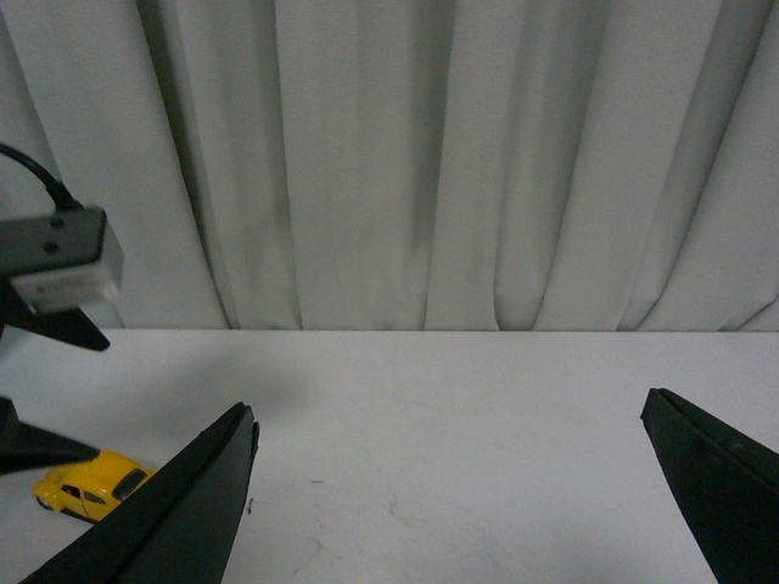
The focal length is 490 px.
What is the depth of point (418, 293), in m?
0.559
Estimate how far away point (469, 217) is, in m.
0.484
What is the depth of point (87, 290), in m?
0.216
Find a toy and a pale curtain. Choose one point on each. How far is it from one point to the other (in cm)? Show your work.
Toy: pixel (85, 488), depth: about 35.2 cm
Pale curtain: pixel (402, 159), depth: about 46.1 cm
Gap in the image plane: about 35.9 cm
Depth gap = 46.1 - 35.2 = 10.9 cm
Distance = sqrt(gap in the image plane^2 + depth gap^2) = sqrt(35.9^2 + 10.9^2) = 37.5 cm
